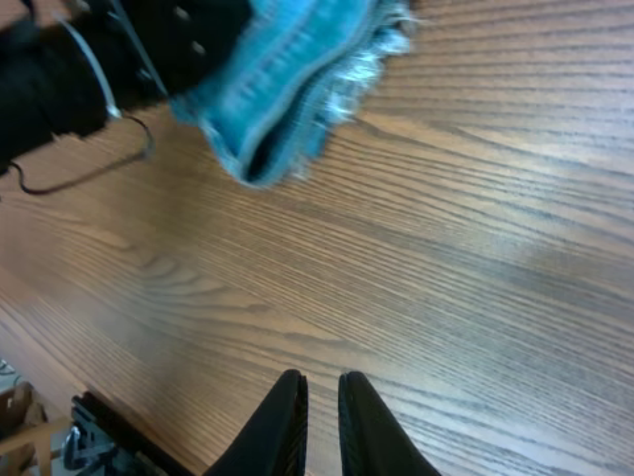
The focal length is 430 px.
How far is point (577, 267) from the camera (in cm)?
23.6
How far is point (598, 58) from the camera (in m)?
0.222
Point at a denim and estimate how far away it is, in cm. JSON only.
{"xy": [267, 106], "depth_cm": 29.3}
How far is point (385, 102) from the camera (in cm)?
28.6
